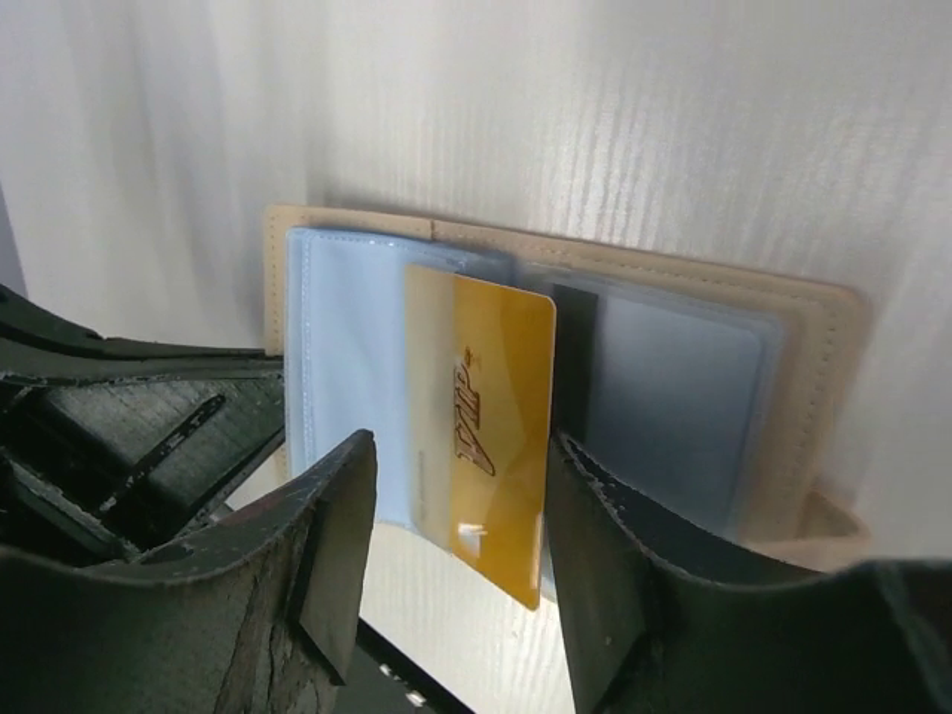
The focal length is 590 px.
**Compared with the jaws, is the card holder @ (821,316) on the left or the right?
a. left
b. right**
b

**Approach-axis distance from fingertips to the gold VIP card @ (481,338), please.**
17 millimetres.

